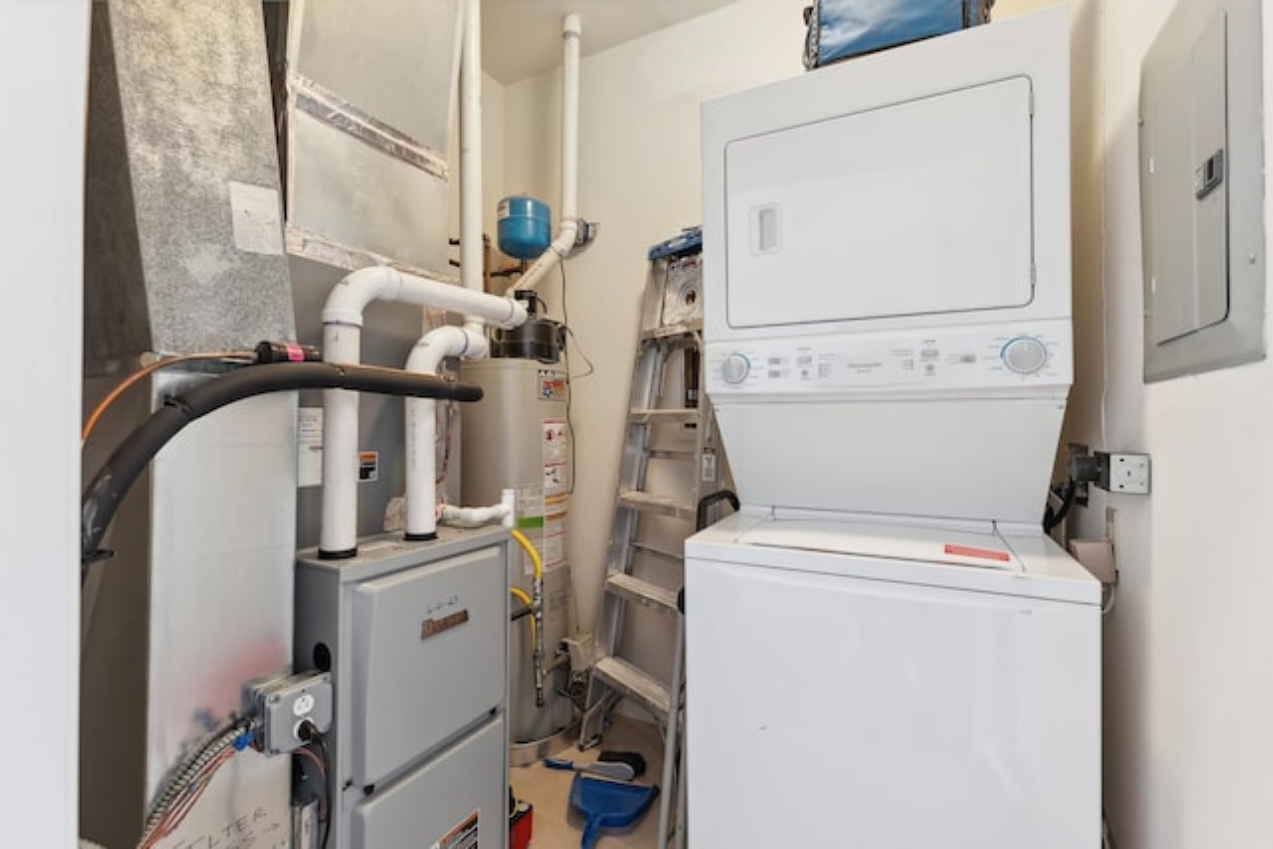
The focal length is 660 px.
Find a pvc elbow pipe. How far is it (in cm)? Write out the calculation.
Location: (428, 424)
Endpoints: (410, 537), (448, 325)
Size in the image = sqrt((448 - 410)**2 + (537 - 325)**2) = 215 px
Physical size ~ 44.5 cm
Depth = focal length * physical size / size in the image = 660 * 44.5 / 215 = 136.6 cm
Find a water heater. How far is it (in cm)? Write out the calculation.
Location: (542, 490)
Endpoints: (514, 358), (542, 756)
Size in the image = sqrt((542 - 514)**2 + (756 - 358)**2) = 399 px
Physical size ~ 122.4 cm
Depth = focal length * physical size / size in the image = 660 * 122.4 / 399 = 202.5 cm
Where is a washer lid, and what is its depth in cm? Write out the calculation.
Location: (888, 541)
Endpoints: (740, 533), (1015, 555)
Size in the image = sqrt((1015 - 740)**2 + (555 - 533)**2) = 276 px
Physical size ~ 50.4 cm
Depth = focal length * physical size / size in the image = 660 * 50.4 / 276 = 120.5 cm
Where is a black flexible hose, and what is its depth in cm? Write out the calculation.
Location: (219, 398)
Endpoints: (84, 490), (474, 386)
Size in the image = sqrt((474 - 84)**2 + (490 - 386)**2) = 404 px
Physical size ~ 57.1 cm
Depth = focal length * physical size / size in the image = 660 * 57.1 / 404 = 93.3 cm
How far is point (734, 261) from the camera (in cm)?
135.4
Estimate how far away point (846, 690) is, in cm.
110.4
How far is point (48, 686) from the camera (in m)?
0.557
